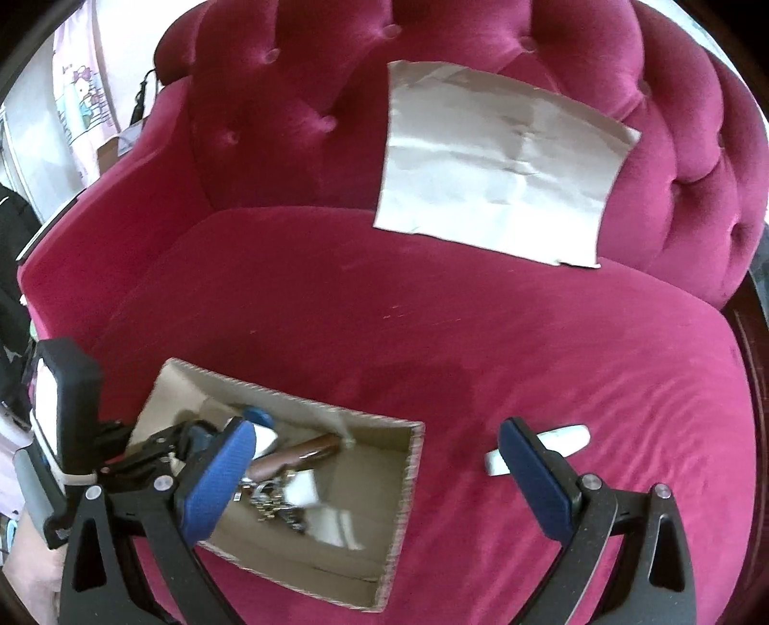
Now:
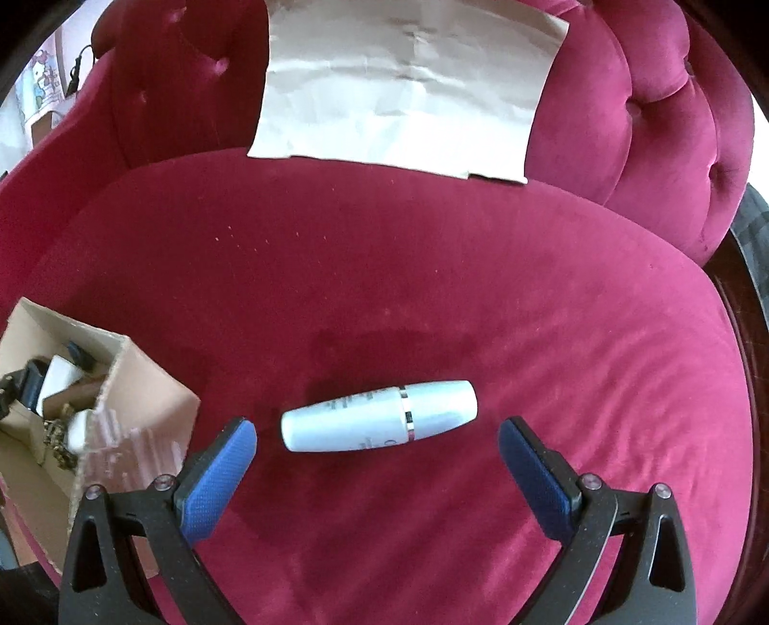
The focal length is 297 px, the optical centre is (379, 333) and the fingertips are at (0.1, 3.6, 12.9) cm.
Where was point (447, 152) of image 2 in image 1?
[541, 238]
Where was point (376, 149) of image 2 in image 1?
[488, 233]
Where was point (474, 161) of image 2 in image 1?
[559, 246]
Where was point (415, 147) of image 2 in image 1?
[518, 234]
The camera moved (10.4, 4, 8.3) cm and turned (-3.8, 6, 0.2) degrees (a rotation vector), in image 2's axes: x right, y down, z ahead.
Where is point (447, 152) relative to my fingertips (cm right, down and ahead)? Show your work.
Match in image 1: (541, 238)
Lens distortion: too large to triangulate
Depth by eye: about 25.2 cm
Right of the camera: about 6.8 cm
Down from the camera: about -18.1 cm
Offset = (right, down, depth) - fingertips = (6.8, -18.1, 25.2) - (0.1, 3.6, 12.9) = (6.7, -21.7, 12.3) cm
Is that point where the fingertips would close? no
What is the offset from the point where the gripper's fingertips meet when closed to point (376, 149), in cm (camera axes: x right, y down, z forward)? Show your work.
Match in image 1: (488, 233)
Lens distortion: too large to triangulate
Depth by eye: about 25.6 cm
Right of the camera: about -0.4 cm
Down from the camera: about -18.4 cm
Offset = (right, down, depth) - fingertips = (-0.4, -18.4, 25.6) - (0.1, 3.6, 12.9) = (-0.5, -22.0, 12.7) cm
Is that point where the fingertips would close? no
